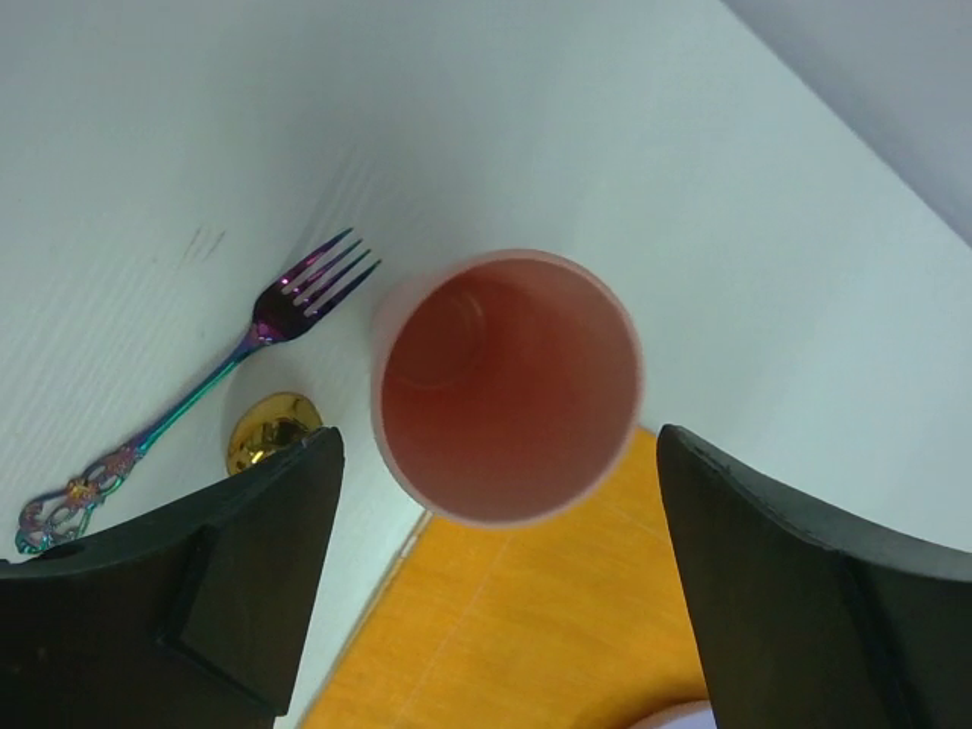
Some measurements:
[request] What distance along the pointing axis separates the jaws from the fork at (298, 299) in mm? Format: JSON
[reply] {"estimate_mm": 117}
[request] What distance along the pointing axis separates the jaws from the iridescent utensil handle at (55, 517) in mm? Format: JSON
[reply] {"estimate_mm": 33}
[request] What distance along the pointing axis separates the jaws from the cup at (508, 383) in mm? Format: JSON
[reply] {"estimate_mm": 89}
